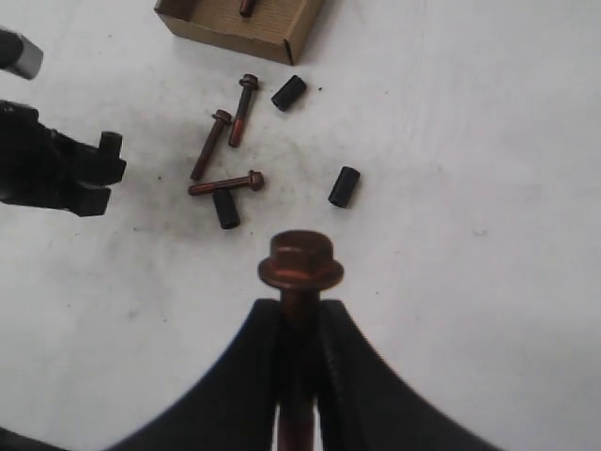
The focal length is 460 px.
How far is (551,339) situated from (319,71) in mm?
308

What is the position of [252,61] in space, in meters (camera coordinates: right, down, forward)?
(-0.053, -0.148, 0.475)

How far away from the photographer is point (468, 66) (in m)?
0.43

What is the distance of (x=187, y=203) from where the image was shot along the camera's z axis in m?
0.44

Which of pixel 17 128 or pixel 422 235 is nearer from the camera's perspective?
pixel 17 128

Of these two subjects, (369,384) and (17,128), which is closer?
(369,384)

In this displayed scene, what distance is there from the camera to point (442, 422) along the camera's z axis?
6.8 centimetres

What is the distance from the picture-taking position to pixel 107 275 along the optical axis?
17.19 inches

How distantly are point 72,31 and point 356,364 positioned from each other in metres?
0.58

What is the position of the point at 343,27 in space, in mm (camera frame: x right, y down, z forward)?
(40, -179, 466)

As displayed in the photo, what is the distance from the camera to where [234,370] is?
8.2 cm

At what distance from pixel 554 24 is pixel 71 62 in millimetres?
500

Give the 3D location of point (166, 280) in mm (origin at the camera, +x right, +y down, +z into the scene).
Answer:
(-126, 69, 423)

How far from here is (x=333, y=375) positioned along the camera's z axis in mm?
86

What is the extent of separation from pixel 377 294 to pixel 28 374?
0.33 m

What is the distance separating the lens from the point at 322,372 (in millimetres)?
102

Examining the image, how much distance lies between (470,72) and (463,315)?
0.22 meters

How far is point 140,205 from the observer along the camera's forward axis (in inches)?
17.79

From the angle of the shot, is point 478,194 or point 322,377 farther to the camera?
point 478,194

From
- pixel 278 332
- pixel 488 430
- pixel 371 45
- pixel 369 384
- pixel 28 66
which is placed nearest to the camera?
pixel 369 384

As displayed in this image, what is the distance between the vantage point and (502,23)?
43.3cm

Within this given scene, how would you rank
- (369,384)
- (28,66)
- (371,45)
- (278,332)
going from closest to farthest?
(369,384)
(278,332)
(28,66)
(371,45)

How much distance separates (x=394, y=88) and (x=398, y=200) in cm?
11.1
